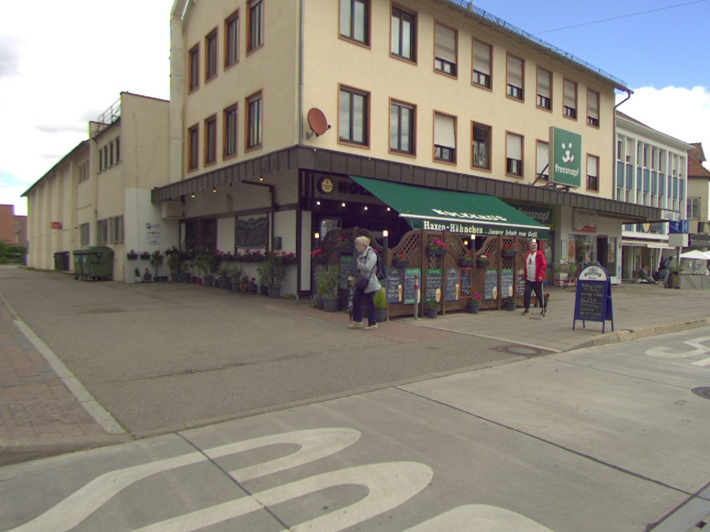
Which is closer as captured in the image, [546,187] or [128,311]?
[128,311]

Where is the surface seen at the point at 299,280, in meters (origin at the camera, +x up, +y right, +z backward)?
(-0.36, -1.49, -13.97)

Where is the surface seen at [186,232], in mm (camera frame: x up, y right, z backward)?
(1301, -6706, -20871)

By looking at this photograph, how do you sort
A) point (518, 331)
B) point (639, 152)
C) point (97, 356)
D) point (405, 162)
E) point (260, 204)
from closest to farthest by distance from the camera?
point (97, 356), point (518, 331), point (405, 162), point (260, 204), point (639, 152)

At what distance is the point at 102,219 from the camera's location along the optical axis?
2399 centimetres

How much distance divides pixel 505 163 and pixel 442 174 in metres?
6.33

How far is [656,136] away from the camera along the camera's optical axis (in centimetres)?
3445

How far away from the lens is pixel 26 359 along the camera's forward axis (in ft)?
22.0

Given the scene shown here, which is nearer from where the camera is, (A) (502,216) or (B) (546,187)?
(A) (502,216)

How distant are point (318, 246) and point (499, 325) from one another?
496 centimetres

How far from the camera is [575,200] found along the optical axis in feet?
62.7

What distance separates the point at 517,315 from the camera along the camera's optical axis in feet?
37.8

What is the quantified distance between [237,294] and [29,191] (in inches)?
1524

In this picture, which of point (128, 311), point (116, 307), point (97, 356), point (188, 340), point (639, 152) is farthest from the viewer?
point (639, 152)

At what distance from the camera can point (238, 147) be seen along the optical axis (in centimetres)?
1716

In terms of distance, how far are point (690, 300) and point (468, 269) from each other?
31.1 feet

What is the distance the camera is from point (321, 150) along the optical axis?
1223cm

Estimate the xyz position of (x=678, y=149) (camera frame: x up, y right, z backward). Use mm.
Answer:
(8152, 23462, -36453)

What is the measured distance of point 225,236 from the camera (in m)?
17.9

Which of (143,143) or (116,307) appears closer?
(116,307)

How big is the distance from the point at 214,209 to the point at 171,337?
11.0 meters

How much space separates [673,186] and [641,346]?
34.0 meters

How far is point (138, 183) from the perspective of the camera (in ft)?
67.8
